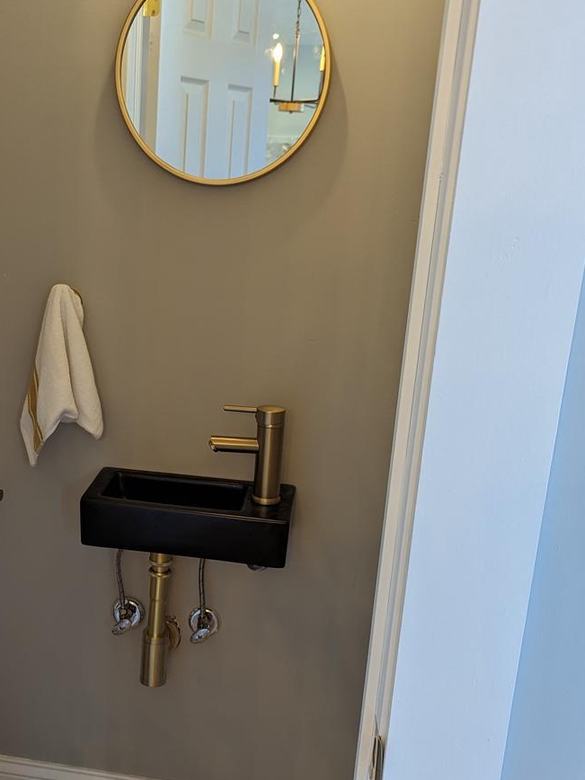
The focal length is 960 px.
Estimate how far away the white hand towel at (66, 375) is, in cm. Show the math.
Endpoints: (64, 284), (91, 437)
Real size ≈ 29.5 cm
Size in pixels = sqrt((91 - 64)^2 + (437 - 284)^2) = 155 px
Distance from the camera = focal length * real size / size in pixels = 960 * 29.5 / 155 = 182.7 cm
